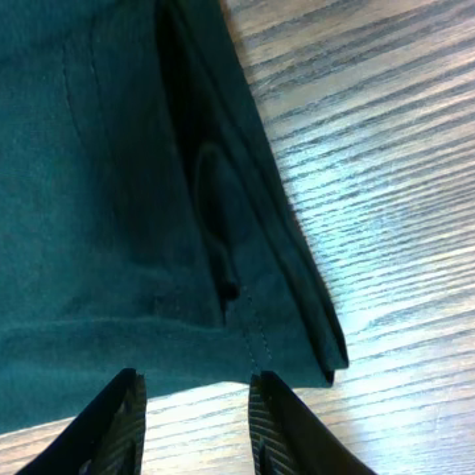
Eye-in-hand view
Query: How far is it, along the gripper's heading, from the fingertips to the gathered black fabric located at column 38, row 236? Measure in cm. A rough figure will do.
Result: roughly 4 centimeters
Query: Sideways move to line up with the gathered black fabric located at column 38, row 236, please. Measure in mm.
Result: 47 millimeters left
